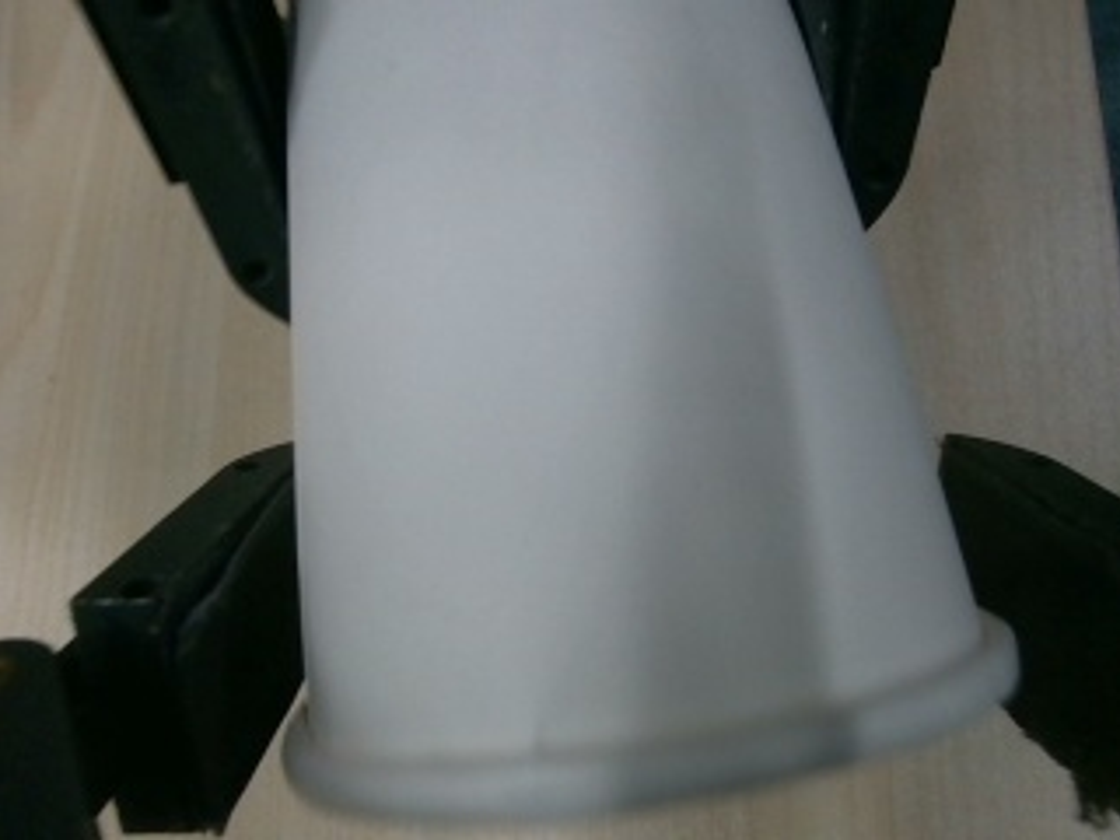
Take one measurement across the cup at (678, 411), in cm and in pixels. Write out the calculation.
Actual size ≈ 5.8 cm
Edge pixels: (295, 411), (918, 411)
Size in pixels = 918 - 295 = 623 px
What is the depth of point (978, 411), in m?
0.144
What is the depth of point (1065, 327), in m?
0.144
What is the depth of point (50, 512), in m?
0.181
